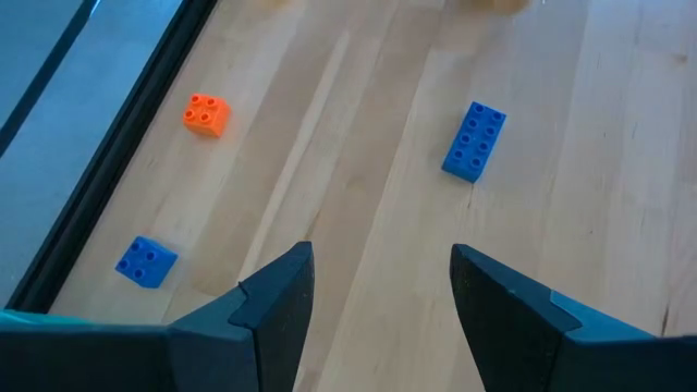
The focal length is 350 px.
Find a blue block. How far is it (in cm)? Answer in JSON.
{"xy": [482, 124], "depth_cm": 30.7}
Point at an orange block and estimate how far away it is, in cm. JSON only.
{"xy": [207, 113], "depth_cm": 32.7}
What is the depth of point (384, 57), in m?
0.358
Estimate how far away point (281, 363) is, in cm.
7.4
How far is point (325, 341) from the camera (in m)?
0.283
